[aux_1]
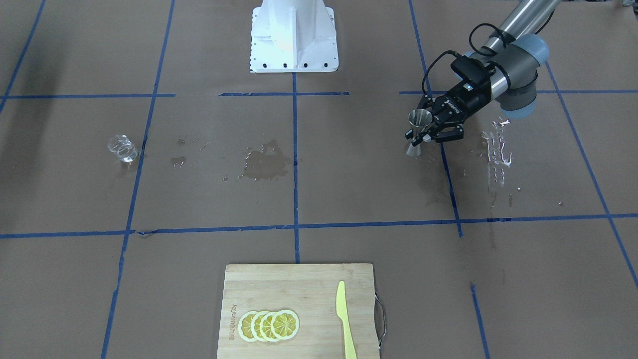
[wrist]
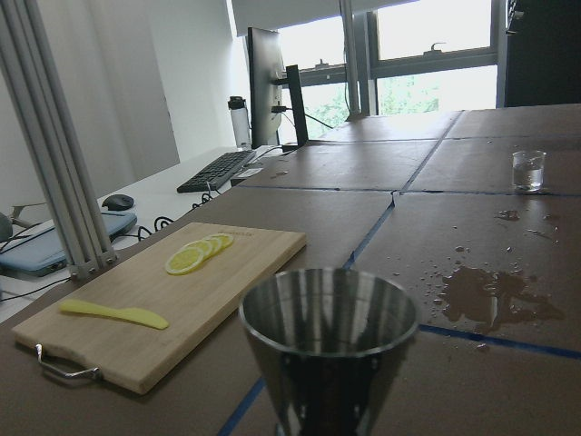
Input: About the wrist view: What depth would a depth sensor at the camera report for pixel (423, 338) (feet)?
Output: Approx. 1.4 ft.
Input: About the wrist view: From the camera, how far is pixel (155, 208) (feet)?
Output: Approx. 4.1 ft.
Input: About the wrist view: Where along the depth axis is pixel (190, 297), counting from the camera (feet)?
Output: Approx. 1.7 ft.
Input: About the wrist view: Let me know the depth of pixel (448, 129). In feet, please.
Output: Approx. 4.0 ft.
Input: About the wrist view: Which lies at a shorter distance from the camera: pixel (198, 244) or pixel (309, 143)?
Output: Pixel (198, 244).
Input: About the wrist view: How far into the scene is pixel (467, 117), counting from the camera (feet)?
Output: Approx. 4.3 ft.
